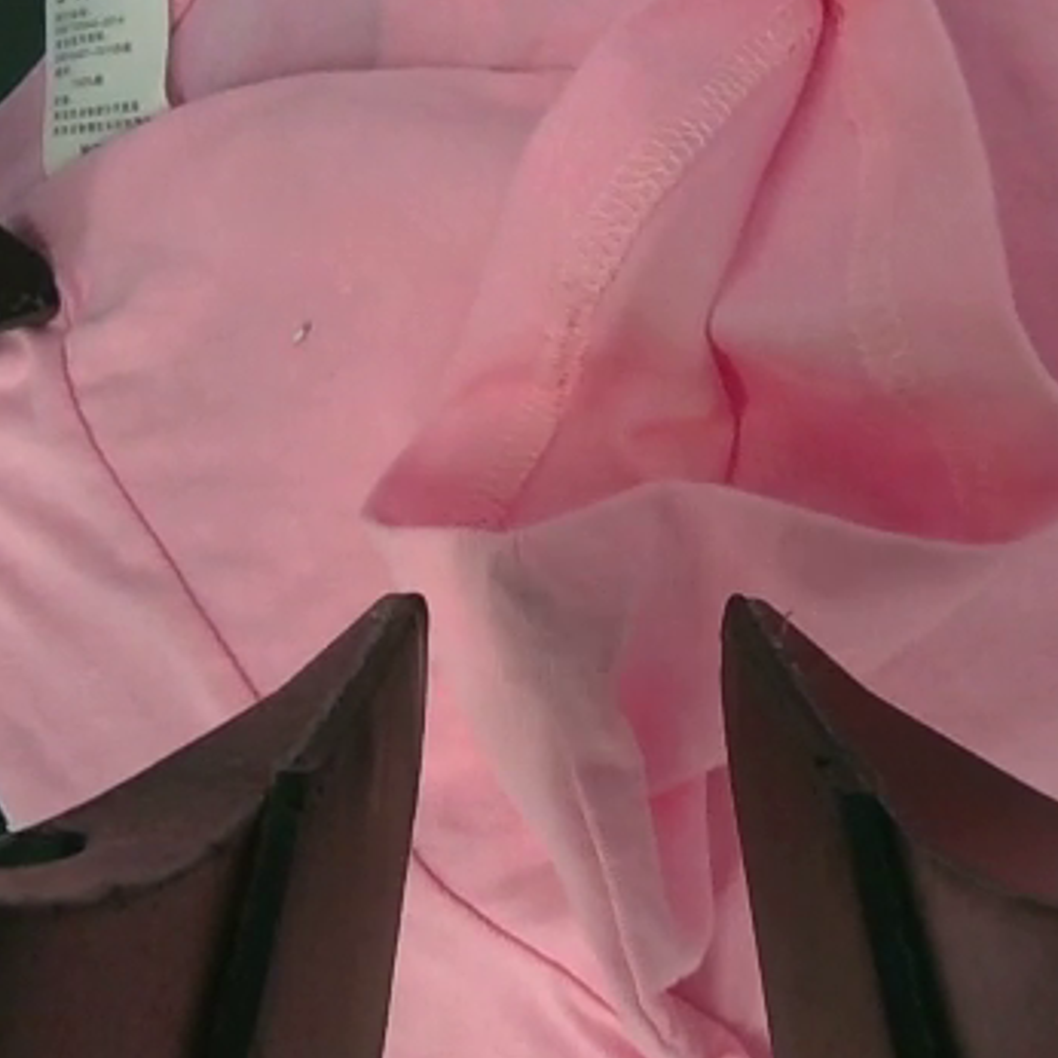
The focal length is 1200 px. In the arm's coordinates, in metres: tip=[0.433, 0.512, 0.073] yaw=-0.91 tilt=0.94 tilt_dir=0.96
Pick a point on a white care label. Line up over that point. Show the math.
White care label: at (105, 7)
Going straight down, the gripper lands at: (604, 612)
Gap right in the picture ≈ -0.117 m
Gap up in the picture ≈ 0.111 m
Picture right, in the arm's axes = (cos(yaw), sin(yaw)) = (cos(-0.91), sin(-0.91)) = (0.614, -0.790)
Picture up, in the arm's axes = (-sin(yaw), cos(yaw)) = (0.790, 0.614)
Move = gap right * picture right + gap up * picture up = -0.117 * (0.614, -0.790) + 0.111 * (0.790, 0.614) = (0.016, 0.161) m
Goal = tip + move = (0.433, 0.512) + (0.016, 0.161) = (0.449, 0.673) m
Distance to move = sqrt(0.016^2 + 0.161^2) = 0.162 m
Lined up before moving (within 0.02 m)? 0.162 >= 0.02, so no
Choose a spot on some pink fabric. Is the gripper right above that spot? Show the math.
Pink fabric: at (915, 178)
Going straight down, the gripper lands at: (604, 612)
Gap right in the picture ≈ 0.038 m
Gap up in the picture ≈ 0.058 m
Picture right, in the arm's axes = (cos(yaw), sin(yaw)) = (cos(-0.91), sin(-0.91)) = (0.614, -0.790)
Picture up, in the arm's axes = (-sin(yaw), cos(yaw)) = (0.790, 0.614)
Move = gap right * picture right + gap up * picture up = 0.038 * (0.614, -0.790) + 0.058 * (0.790, 0.614) = (0.069, 0.006) m
Goal = tip + move = (0.433, 0.512) + (0.069, 0.006) = (0.502, 0.518) m
Distance to move = sqrt(0.069^2 + 0.006^2) = 0.069 m
Lined up (within 0.02 m)? 0.069 >= 0.02, so no
